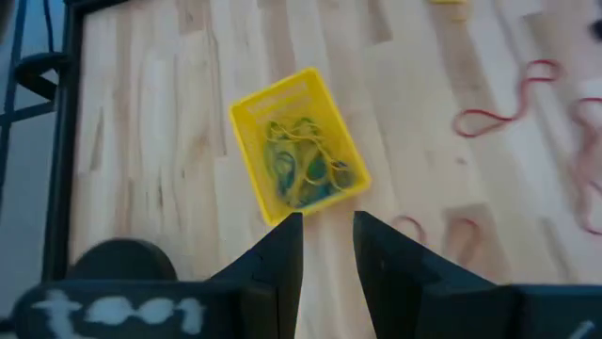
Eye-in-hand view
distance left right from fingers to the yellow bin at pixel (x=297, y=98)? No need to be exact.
That's 2 cm left.
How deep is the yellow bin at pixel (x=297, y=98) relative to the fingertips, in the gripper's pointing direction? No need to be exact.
About 29 cm, forward only.
